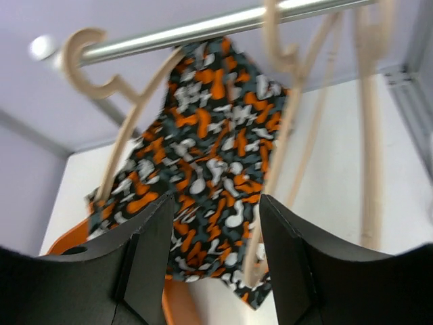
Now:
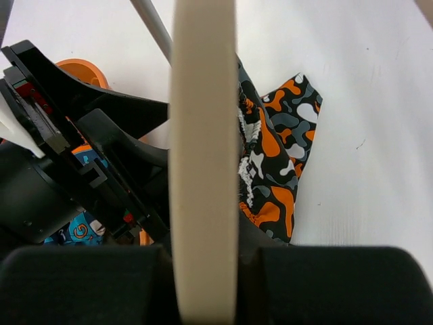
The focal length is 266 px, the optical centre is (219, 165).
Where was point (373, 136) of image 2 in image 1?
[364, 222]
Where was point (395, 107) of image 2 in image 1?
[376, 195]
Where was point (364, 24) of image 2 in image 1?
[335, 133]
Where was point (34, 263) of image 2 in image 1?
on the gripper
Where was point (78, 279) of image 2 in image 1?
on the gripper
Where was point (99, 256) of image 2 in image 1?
on the gripper
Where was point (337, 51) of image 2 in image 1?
[319, 157]
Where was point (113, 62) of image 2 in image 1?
hidden
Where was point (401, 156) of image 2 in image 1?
[393, 237]
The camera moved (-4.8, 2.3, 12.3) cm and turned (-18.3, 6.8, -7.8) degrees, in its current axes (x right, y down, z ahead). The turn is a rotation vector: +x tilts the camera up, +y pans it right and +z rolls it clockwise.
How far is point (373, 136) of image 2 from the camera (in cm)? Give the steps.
Same point in image 1: (364, 222)
Lens distortion: small
Without the rotation = (364, 222) rotated by (18.3, -6.8, 7.8) degrees = (320, 151)
Disparity in x = 320 - 373 = -53 px
Pixels from centre = 320 - 219 = 101 px
Depth = (focal length * move right - pixels from centre * move ahead) / disparity = (266 * (-4.8) - 101 * 12.3) / (-53) = (-1276.8 - 1242.3) / (-53) = -2519.1 / (-53) = 47.5 cm
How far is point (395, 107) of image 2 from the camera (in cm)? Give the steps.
Same point in image 1: (376, 195)
Lens distortion: small
Without the rotation = (376, 195) rotated by (18.3, -6.8, 7.8) degrees = (337, 128)
Disparity in x = 337 - 395 = -58 px
Pixels from centre = 337 - 219 = 118 px
Depth = (focal length * move right - pixels from centre * move ahead) / disparity = (266 * (-4.8) - 118 * 12.3) / (-58) = (-1276.8 - 1451.4) / (-58) = -2728.2 / (-58) = 47.0 cm
